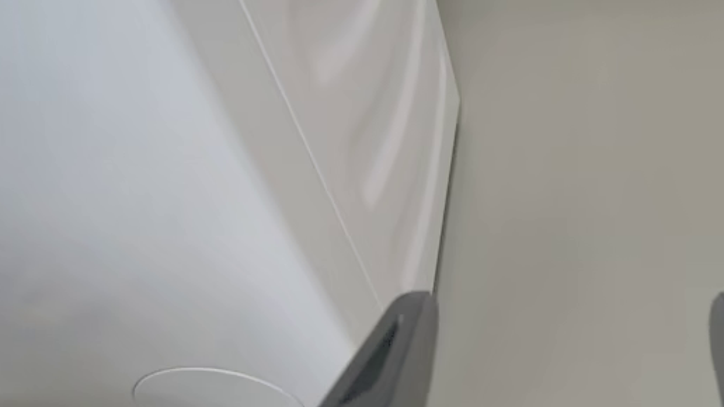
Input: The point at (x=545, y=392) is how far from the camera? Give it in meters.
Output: 0.494 meters
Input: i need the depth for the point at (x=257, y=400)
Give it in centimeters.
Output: 46.8 centimeters
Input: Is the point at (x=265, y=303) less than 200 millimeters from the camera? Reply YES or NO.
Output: NO
